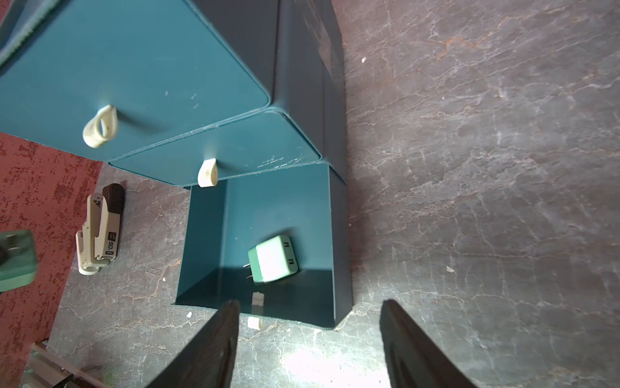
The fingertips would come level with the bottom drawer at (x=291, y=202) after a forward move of 6.9 in.
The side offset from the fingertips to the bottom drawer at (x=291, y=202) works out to 0.8 in to the left.
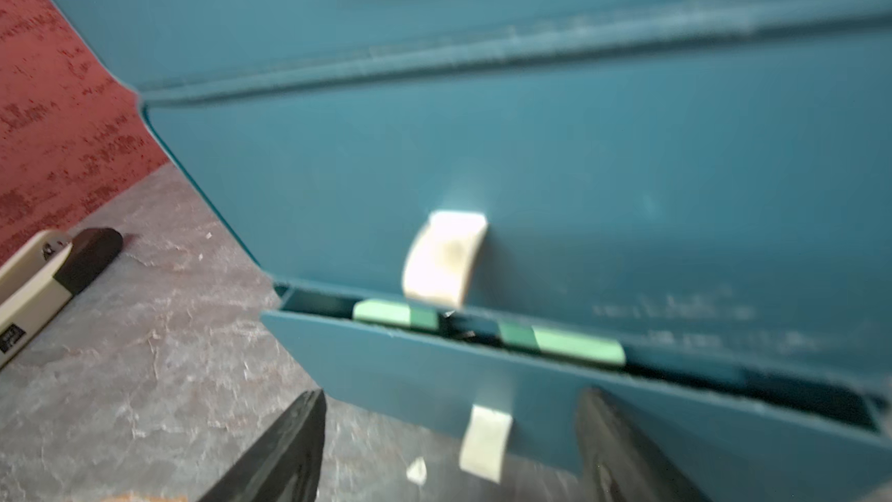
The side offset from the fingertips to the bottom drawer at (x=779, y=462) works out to 3.2 in to the right.
